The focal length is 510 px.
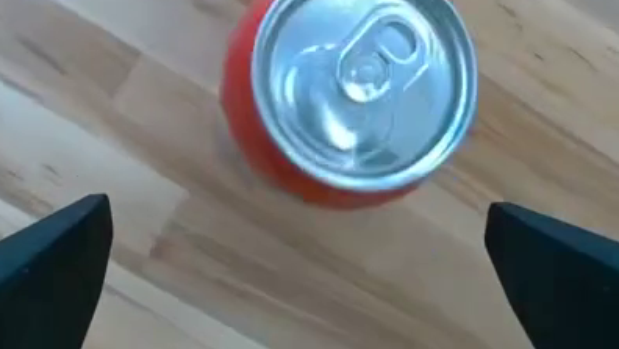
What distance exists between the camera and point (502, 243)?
10.9 cm

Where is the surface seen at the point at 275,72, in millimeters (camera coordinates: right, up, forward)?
(-8, 23, 115)

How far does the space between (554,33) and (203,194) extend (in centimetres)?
19.5

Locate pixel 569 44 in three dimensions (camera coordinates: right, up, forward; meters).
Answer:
(0.133, 0.067, 0.268)

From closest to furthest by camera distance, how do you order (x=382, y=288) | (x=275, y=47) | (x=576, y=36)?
(x=275, y=47), (x=382, y=288), (x=576, y=36)

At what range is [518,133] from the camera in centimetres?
26.3

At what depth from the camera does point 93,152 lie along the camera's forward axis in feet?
0.721

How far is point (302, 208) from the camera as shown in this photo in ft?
0.788

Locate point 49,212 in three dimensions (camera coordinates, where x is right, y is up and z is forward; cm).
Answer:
(-11.5, -1.7, 21.6)

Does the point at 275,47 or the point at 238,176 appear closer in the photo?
the point at 275,47

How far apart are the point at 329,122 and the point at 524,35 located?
0.187 meters

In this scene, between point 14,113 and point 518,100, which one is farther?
point 518,100

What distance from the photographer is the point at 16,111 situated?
8.37 inches

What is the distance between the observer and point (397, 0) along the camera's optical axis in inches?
4.80

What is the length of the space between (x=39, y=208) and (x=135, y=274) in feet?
0.168

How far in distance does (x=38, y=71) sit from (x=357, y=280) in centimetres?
17.5

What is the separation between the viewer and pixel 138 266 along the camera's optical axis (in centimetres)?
22.5

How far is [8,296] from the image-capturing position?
66 millimetres

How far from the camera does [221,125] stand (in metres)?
0.232

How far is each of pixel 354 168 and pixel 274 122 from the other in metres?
0.022

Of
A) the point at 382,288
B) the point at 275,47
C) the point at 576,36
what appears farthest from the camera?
the point at 576,36

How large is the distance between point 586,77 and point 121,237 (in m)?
0.244

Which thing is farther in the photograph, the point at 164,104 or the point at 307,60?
the point at 164,104
